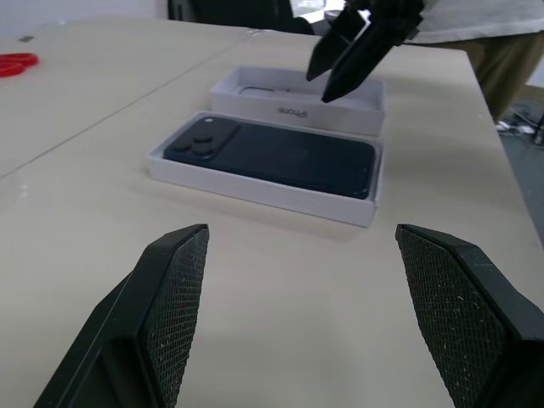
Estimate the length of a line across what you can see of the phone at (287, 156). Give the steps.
Physical size ≈ 15.9 cm
Edges: (179, 137), (372, 172)
Size in pixels = √((372 - 179)² + (172 - 137)²) = 196 px
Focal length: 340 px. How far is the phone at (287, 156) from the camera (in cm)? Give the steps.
Distance from the camera = focal length × physical size / size in pixels = 340 × 15.9 / 196 = 27.6 cm
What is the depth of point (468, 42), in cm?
87.9
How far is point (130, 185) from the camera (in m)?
0.26
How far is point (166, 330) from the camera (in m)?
0.07
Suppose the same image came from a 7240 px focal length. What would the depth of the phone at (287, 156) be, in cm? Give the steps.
Distance from the camera = focal length × physical size / size in pixels = 7240 × 15.9 / 196 = 587.3 cm
